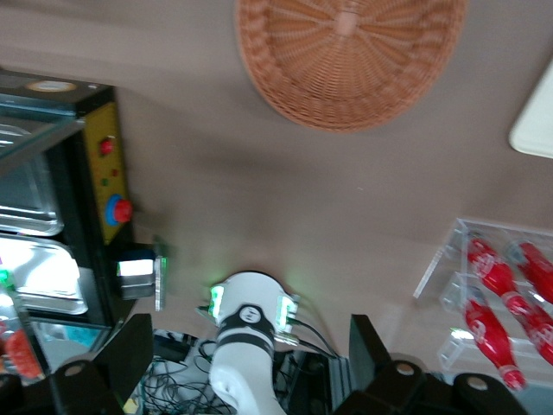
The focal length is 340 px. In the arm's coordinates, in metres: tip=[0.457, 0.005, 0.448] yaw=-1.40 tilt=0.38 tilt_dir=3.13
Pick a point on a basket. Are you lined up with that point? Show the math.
Basket: at (340, 65)
Where the gripper would land: (287, 113)
Error right in the picture ≈ 0.078 m
Error up in the picture ≈ 0.062 m
Picture right, in the arm's axes = (cos(yaw), sin(yaw)) = (cos(-1.40), sin(-1.40)) = (0.170, -0.985)
Picture up, in the arm's axes = (-sin(yaw), cos(yaw)) = (0.985, 0.170)
Move = error right × picture right + error up × picture up = 0.078 × (0.170, -0.985) + 0.062 × (0.985, 0.170) = (0.074, -0.066) m
Goal = tip + move = (0.457, 0.005) + (0.074, -0.066) = (0.531, -0.061) m
Length of the move = √(0.074² + (-0.066)²) = 0.099 m
Lined up (within 0.02 m)? 0.099 ≥ 0.02, so no
